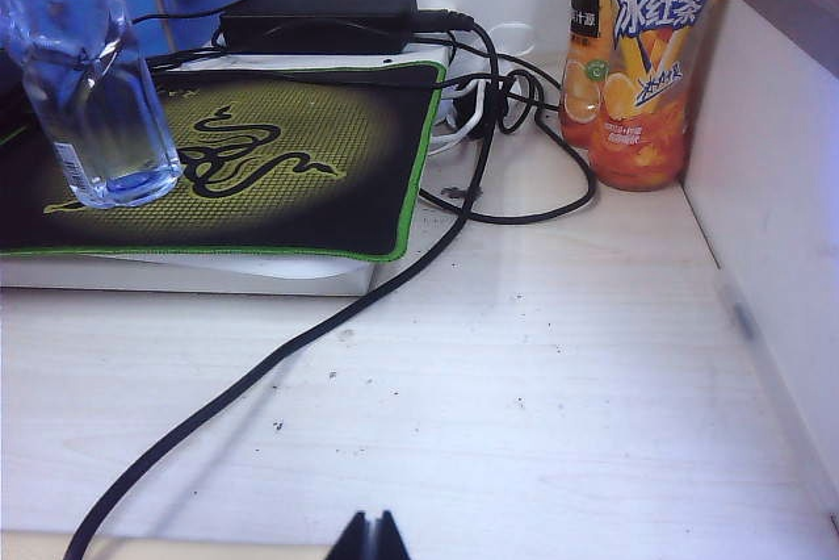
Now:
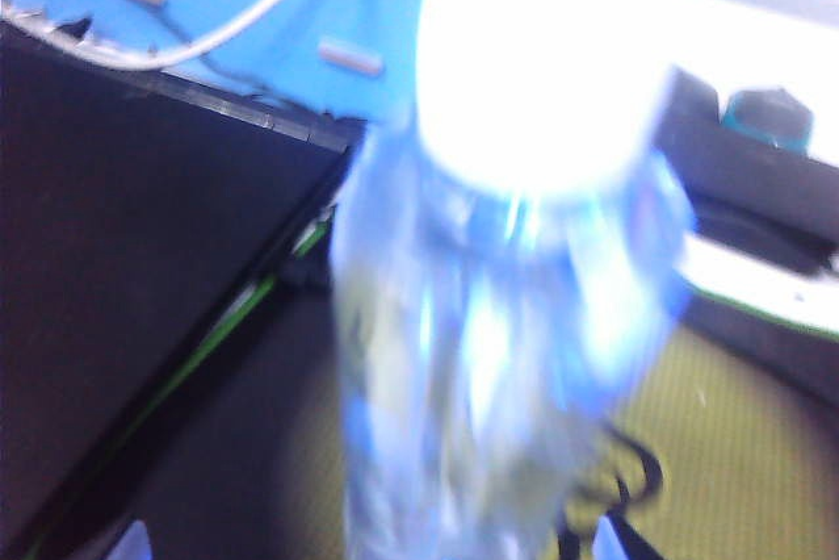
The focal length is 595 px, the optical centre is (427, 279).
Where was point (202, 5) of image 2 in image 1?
out of view
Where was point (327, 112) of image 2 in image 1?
hidden
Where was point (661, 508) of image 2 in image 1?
[280, 139]
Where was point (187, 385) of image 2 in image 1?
out of view
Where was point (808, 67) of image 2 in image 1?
out of view
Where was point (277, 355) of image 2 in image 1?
[32, 148]
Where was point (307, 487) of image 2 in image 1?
[54, 182]
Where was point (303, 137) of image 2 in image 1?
hidden
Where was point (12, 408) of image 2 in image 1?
out of view
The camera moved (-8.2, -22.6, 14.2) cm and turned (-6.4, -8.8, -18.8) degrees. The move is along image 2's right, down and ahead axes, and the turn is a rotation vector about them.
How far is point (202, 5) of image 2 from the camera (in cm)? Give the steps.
Match in image 1: out of view, so can't triangulate
Depth by eye ≈ 36.1 cm
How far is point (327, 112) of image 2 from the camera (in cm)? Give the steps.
Match in image 1: hidden, so can't triangulate
Depth by eye ≈ 37.2 cm
